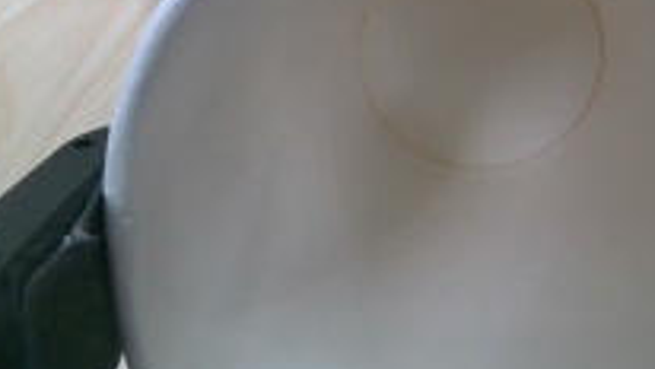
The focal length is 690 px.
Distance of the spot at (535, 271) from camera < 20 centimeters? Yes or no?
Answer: yes
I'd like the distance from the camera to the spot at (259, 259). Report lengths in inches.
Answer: 3.8 inches
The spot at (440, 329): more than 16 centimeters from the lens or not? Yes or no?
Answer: no
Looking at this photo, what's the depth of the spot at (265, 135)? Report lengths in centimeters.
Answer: 9.7 centimeters
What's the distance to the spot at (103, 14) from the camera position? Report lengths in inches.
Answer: 9.8 inches
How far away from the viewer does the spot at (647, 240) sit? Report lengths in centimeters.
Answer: 9.4 centimeters
